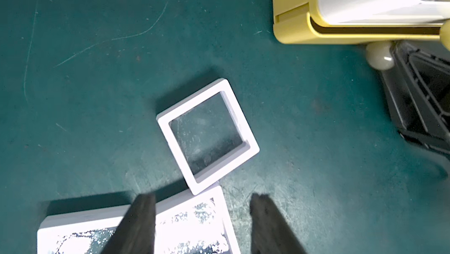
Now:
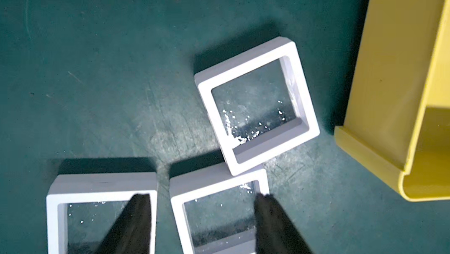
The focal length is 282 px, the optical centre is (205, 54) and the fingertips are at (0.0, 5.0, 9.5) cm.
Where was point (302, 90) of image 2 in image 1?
[239, 116]
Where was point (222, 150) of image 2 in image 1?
[182, 173]
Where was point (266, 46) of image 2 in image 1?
[208, 85]
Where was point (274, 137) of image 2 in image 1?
[225, 158]
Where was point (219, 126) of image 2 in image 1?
[179, 153]
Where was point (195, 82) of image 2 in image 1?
[157, 120]
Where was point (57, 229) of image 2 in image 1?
out of view
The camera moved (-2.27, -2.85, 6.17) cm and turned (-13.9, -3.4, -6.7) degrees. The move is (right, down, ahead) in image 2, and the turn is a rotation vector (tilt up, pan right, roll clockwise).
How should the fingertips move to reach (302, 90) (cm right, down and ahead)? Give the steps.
In image 1: (239, 116)
Lens distortion: small
Without the rotation = (239, 116) rotated by (13.9, 3.4, 6.7) degrees = (252, 51)
Parallax in x = 252 - 302 = -50 px
Pixels from centre = 252 - 205 = 47 px
Depth = (focal length · move right - pixels from centre · move ahead) / parallax = (282 · (-2.27) - 47 · 6.17) / (-50) = (-640.14 - 289.99) / (-50) = -930.13 / (-50) = 18.6 cm
Right of the camera ≈ 6.4 cm
Down from the camera ≈ 2.2 cm
From the fingertips = (right, down, depth) - fingertips = (6.4, 2.2, 18.6) - (0.0, 5.0, 9.5) = (6.4, -2.8, 9.1) cm
Would the fingertips close on that exact spot? no
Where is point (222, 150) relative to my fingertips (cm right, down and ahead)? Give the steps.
In image 1: (182, 173)
Lens distortion: small
Without the rotation = (182, 173) rotated by (13.9, 3.4, 6.7) degrees = (191, 96)
Parallax in y = 96 - 150 = -54 px
Pixels from centre = 96 - 54 = 42 px
Depth = (focal length · move down - pixels from centre · move ahead) / parallax = (282 · (-2.85) - 42 · 6.17) / (-54) = (-803.7 - 259.14) / (-54) = -1062.84 / (-54) = 19.7 cm
Right of the camera ≈ 1.2 cm
Down from the camera ≈ 6.3 cm
From the fingertips = (right, down, depth) - fingertips = (1.2, 6.3, 19.7) - (0.0, 5.0, 9.5) = (1.2, 1.3, 10.2) cm
Would the fingertips close on that exact spot? no
